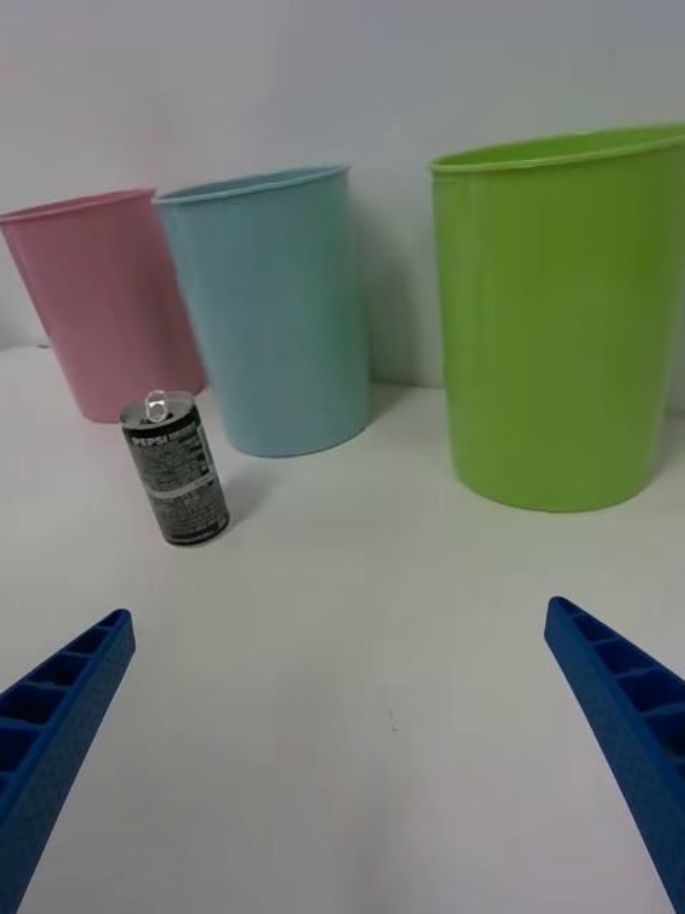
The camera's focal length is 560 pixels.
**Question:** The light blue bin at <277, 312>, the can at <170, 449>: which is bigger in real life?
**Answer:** the light blue bin

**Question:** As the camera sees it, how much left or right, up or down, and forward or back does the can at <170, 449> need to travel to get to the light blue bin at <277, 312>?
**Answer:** 6.4 cm to the right; 10.9 cm up; 6.9 cm forward

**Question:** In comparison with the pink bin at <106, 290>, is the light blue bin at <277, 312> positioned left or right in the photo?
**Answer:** right

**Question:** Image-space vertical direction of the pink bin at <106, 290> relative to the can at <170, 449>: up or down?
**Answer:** up

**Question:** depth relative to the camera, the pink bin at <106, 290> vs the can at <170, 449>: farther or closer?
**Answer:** farther

